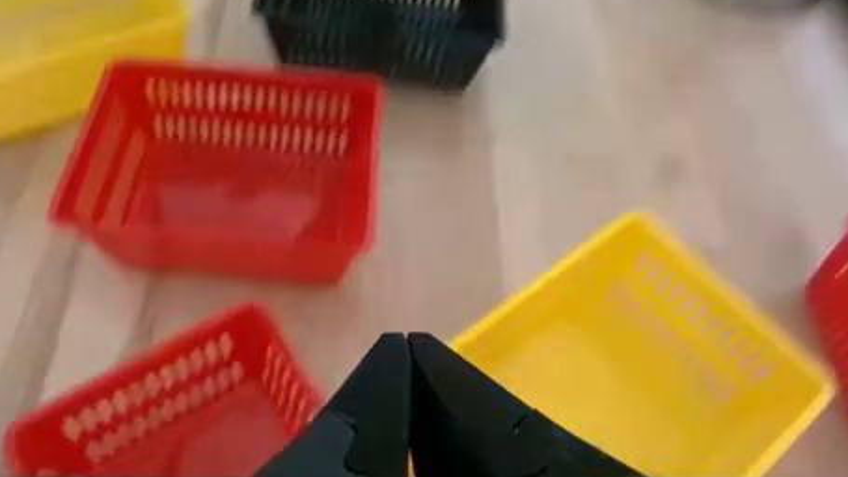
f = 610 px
quick check: the yellow basket seen at (627, 345) left or right of the tool tip
Answer in a sentence. Answer: Horizontally, the yellow basket seen at (627, 345) is offset from the gripper to the right.
quick check: the top red perforated plastic basket seen at (220, 176) left or right of the tool tip
Answer in a sentence. Answer: Horizontally, the top red perforated plastic basket seen at (220, 176) is offset from the gripper to the left.
How far forward along the tool axis does the top red perforated plastic basket seen at (220, 176) sit relative to the gripper's fingertips (cm)? Answer in a sentence. Answer: Looking down the gripper's axis, the fingertips are behind the top red perforated plastic basket seen at (220, 176) by 26.0 centimeters.
In this picture, how far from the camera is the black basket seen at (377, 0) (cm)? Answer in a sentence. Answer: From the lens, the black basket seen at (377, 0) is about 44.3 centimeters away.
How far does the hand have to reach forward to get level with the yellow basket seen at (627, 345) (cm)? Answer in a sentence. Answer: Moving straight along its axis, the tool tip reaches the level of the yellow basket seen at (627, 345) after 18.7 centimeters.
Is the gripper pointing at the black basket seen at (377, 0) tightly enough, meaning within 4.2 centimeters? Return a boolean. Answer: False
